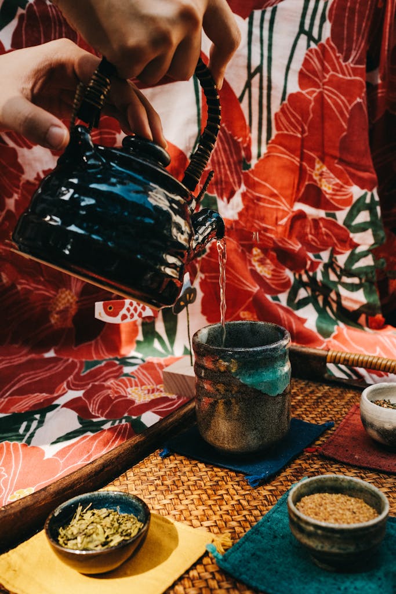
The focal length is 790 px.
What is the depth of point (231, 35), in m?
0.548
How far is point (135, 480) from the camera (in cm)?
65.2
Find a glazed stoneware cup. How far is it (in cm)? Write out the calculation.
Position in the image: (242, 385)
Opposite edges: (241, 322), (243, 453)
Apparent size = √((243 - 241)² + (453 - 322)²) = 131 px
Physical size ≈ 10.9 cm
Distance = focal length × physical size / apparent size = 790 × 10.9 / 131 = 65.7 cm
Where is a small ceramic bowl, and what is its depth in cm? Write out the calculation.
Position in the image: (105, 553)
Opposite edges: (51, 546), (149, 513)
Apparent size = √((149 - 51)² + (546 - 513)²) = 103 px
Physical size ≈ 7.2 cm
Distance = focal length × physical size / apparent size = 790 × 7.2 / 103 = 55.2 cm
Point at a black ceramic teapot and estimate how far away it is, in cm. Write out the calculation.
Position in the image: (121, 206)
Opposite edges: (87, 279), (199, 60)
Apparent size = √((199 - 87)² + (279 - 60)²) = 246 px
Physical size ≈ 15.7 cm
Distance = focal length × physical size / apparent size = 790 × 15.7 / 246 = 50.4 cm
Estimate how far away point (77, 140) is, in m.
0.508
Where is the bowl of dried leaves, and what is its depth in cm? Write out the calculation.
Position in the image: (97, 529)
Opposite edges: (48, 542), (149, 517)
Apparent size = √((149 - 48)² + (542 - 517)²) = 104 px
Physical size ≈ 7.3 cm
Distance = focal length × physical size / apparent size = 790 × 7.3 / 104 = 55.5 cm
